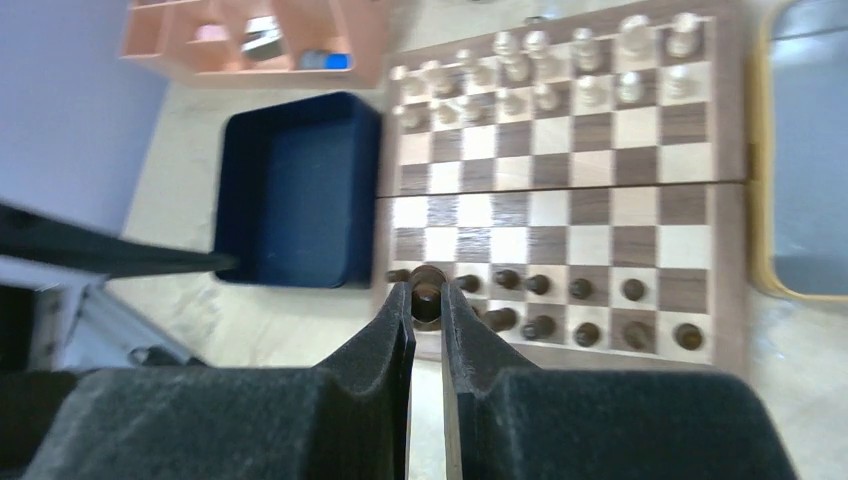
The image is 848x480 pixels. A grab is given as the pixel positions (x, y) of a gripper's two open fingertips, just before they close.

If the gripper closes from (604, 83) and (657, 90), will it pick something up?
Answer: Yes

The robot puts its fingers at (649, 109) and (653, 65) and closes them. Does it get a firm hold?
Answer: No

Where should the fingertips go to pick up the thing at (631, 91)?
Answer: [[630, 111], [631, 68]]

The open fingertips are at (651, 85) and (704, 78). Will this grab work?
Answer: Yes

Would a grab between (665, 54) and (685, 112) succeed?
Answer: No

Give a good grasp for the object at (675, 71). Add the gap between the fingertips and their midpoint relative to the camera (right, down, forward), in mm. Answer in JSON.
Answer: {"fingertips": [[650, 88], [706, 74]], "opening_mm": 35, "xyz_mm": [173, -117, 303]}

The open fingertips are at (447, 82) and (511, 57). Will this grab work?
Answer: No

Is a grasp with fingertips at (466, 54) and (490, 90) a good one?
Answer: Yes

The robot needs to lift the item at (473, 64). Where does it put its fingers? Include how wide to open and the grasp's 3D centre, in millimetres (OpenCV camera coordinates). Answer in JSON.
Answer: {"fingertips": [[470, 90], [485, 55]], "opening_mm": 32, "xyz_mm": [39, -148, 367]}

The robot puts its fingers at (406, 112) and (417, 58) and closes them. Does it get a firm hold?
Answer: Yes

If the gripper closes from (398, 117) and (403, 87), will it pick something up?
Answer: No

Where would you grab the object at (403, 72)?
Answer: [[397, 86], [428, 81]]

